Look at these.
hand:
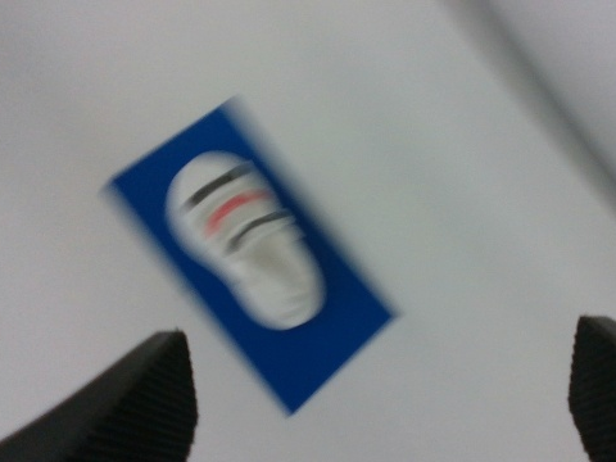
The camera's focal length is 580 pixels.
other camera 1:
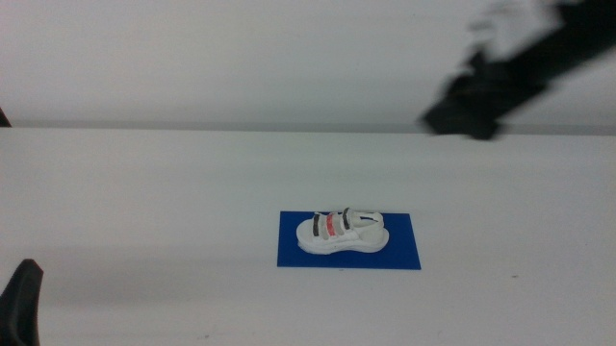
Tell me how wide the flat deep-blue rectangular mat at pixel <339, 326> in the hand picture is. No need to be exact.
9 cm

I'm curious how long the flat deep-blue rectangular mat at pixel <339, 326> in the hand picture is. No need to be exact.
19 cm

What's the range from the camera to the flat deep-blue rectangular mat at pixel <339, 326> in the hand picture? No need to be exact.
38 cm

